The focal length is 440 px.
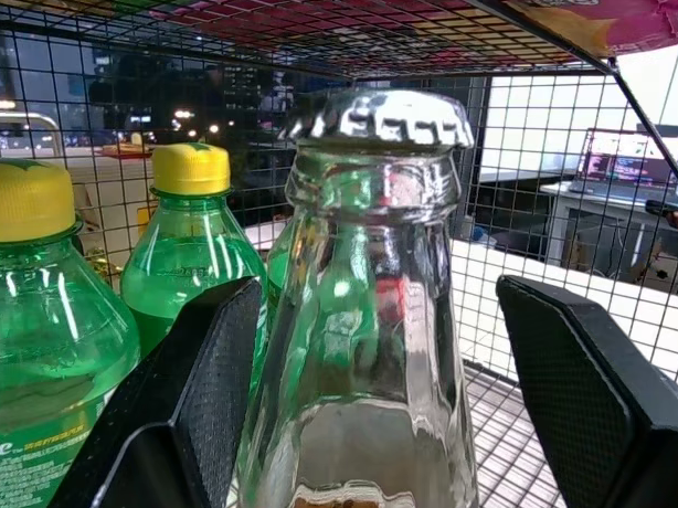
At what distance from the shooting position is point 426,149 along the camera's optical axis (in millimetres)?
76

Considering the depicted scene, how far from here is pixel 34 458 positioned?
0.12 meters

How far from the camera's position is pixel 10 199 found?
0.357 ft

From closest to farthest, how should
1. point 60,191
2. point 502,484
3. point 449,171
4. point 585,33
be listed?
point 449,171
point 60,191
point 585,33
point 502,484

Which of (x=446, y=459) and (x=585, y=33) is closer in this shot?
(x=446, y=459)

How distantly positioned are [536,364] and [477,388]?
0.24m

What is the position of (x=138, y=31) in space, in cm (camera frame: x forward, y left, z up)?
(19.8, 9.0, 10.1)

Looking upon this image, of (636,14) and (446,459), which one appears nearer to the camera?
(446,459)

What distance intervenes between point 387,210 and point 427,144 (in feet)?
0.04

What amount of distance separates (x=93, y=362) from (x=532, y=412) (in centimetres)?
11.9

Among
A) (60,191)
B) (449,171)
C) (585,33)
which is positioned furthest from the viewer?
(585,33)

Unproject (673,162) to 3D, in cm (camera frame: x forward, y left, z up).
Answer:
(21.7, -16.7, 4.6)

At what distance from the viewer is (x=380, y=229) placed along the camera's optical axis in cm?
7.9

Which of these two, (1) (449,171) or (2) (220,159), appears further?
(2) (220,159)

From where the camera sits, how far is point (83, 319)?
0.13m

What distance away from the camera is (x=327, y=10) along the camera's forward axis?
157 mm

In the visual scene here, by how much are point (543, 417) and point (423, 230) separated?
0.04 metres

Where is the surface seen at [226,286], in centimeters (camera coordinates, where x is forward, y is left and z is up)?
(9.5, 2.4, -0.7)

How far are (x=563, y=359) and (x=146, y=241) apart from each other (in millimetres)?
153

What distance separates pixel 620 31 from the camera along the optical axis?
0.16 m

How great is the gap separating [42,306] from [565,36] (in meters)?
0.20

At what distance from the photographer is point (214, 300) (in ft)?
0.28

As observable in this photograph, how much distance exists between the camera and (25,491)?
0.392 feet
